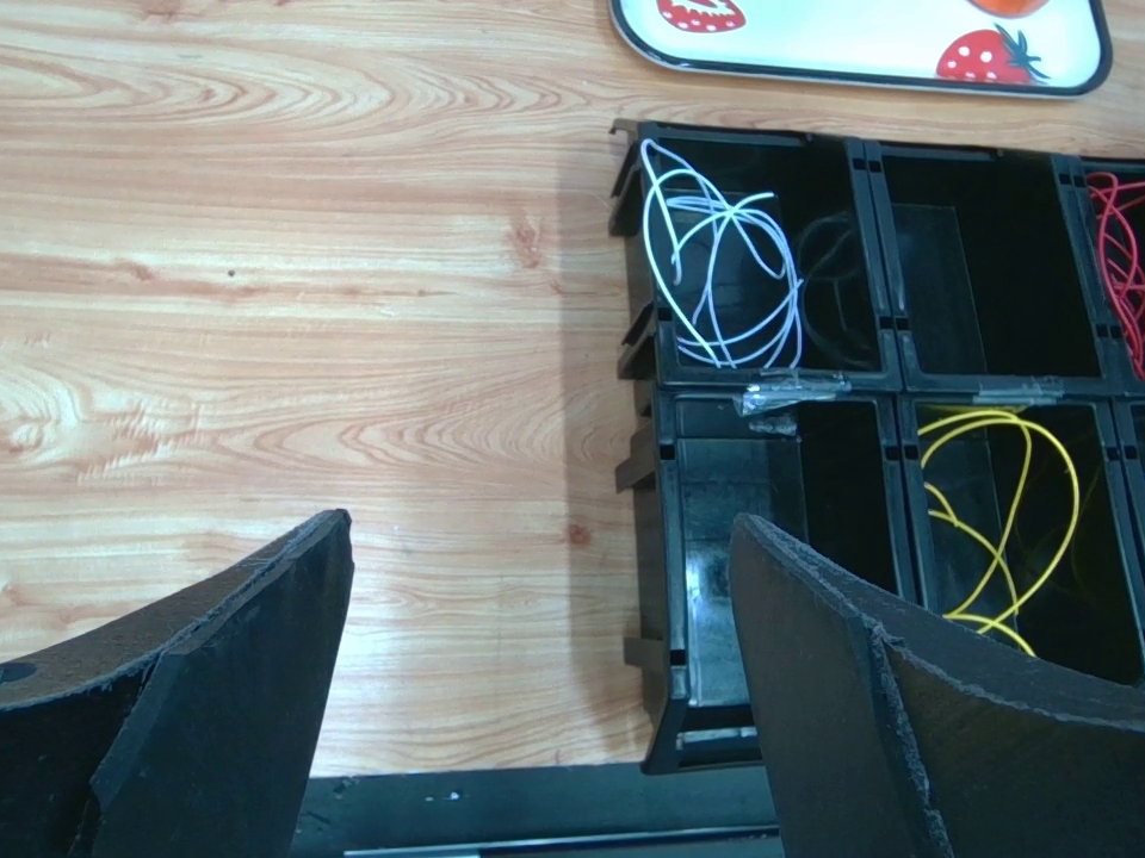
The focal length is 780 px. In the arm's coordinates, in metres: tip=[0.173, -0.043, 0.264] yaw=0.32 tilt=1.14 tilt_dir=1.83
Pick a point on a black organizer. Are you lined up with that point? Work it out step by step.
Black organizer: pixel (981, 314)
Going straight down, the gripper lands at: (472, 599)
Gap right in the image ≈ 0.302 m
Gap up in the image ≈ 0.177 m
Image right, in the arm's axes = (cos(yaw), sin(yaw)) = (cos(0.32), sin(0.32)) = (0.949, 0.315)
Image up, in the arm's axes = (-sin(yaw), cos(yaw)) = (-0.315, 0.949)
Move = gap right * image right + gap up * image up = 0.302 * (0.949, 0.315) + 0.177 * (-0.315, 0.949) = (0.231, 0.263) m
Target = tip + move = (0.173, -0.043) + (0.231, 0.263) = (0.404, 0.220) m
Length of the move = sqrt(0.231^2 + 0.263^2) = 0.350 m
Lined up (within 0.02 m)? 0.350 >= 0.02, so no
